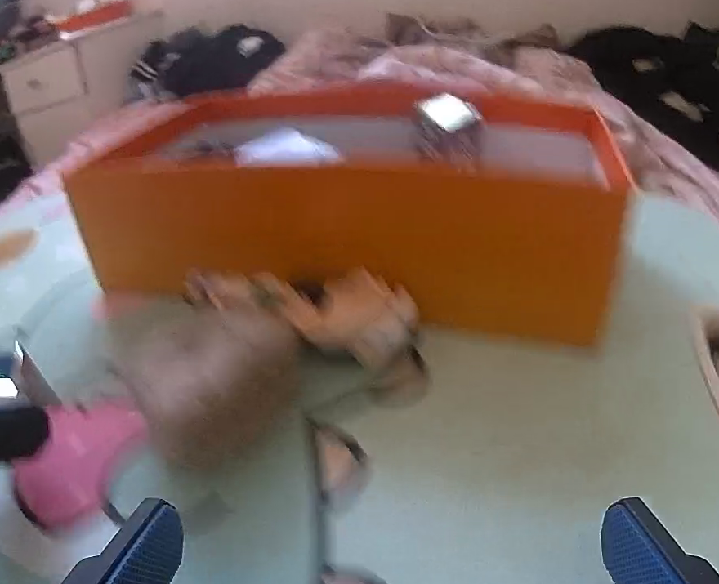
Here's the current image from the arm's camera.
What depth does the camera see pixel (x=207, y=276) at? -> Approx. 9 inches
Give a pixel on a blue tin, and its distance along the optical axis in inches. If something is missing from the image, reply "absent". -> absent
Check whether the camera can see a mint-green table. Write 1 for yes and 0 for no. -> 1
